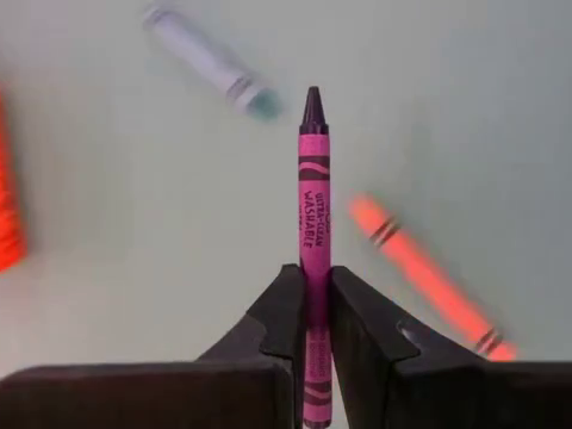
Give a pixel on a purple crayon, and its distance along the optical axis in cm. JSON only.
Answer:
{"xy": [312, 215], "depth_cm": 9.9}

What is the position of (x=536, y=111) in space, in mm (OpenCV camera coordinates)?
(103, -43, 159)

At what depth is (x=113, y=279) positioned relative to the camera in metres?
0.261

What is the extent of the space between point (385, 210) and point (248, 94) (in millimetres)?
94

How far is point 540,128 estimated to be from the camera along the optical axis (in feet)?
0.526

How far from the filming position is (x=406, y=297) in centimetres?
18.9

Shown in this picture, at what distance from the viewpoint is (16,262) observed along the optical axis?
0.971 ft

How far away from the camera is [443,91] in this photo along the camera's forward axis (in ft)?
0.560

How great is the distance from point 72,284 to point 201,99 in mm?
169

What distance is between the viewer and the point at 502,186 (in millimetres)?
169

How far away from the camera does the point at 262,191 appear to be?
212mm

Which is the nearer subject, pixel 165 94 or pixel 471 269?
pixel 471 269

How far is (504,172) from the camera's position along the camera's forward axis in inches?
6.61

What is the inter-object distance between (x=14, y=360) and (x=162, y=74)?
10.42 inches

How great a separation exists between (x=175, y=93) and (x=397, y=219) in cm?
14.3

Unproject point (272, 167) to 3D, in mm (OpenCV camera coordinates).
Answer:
(-7, -25, 207)

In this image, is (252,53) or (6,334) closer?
(252,53)

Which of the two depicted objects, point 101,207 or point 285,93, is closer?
point 285,93
